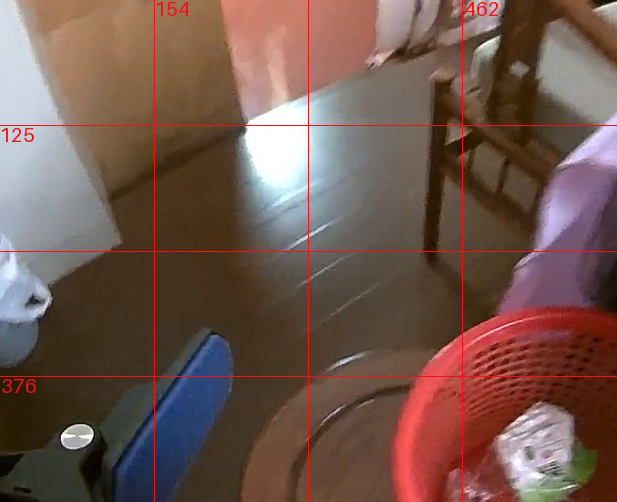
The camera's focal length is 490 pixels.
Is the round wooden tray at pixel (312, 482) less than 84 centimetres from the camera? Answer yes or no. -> Yes.
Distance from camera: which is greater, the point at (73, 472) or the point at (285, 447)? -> The point at (285, 447).
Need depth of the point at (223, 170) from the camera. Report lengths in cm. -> 135.6 centimetres.
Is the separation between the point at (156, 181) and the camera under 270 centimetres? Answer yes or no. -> Yes.
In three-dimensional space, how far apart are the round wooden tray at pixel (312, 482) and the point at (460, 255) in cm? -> 72.5 centimetres.
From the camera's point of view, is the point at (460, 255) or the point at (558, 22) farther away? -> The point at (460, 255).
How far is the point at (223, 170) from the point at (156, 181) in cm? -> 20.3 centimetres.
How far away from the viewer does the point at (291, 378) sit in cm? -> 91.3 centimetres.
